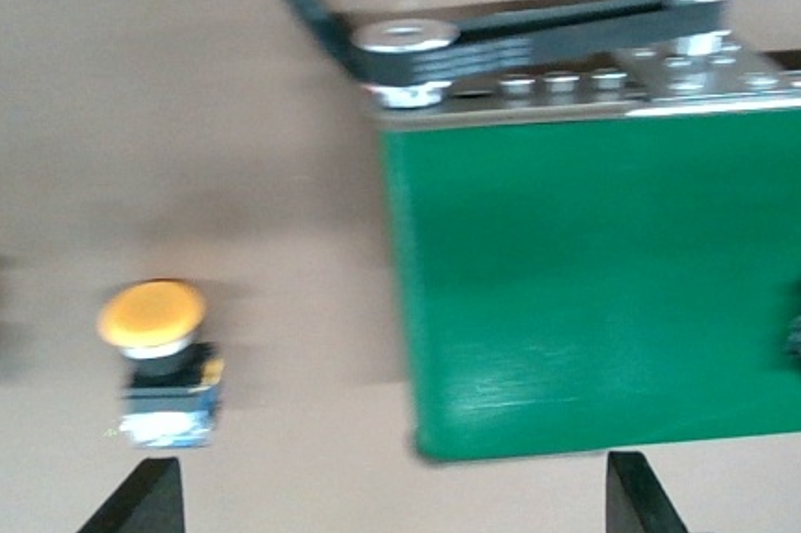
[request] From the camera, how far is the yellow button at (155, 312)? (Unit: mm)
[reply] 309 mm.
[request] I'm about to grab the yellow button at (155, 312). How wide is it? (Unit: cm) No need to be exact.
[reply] 4 cm.
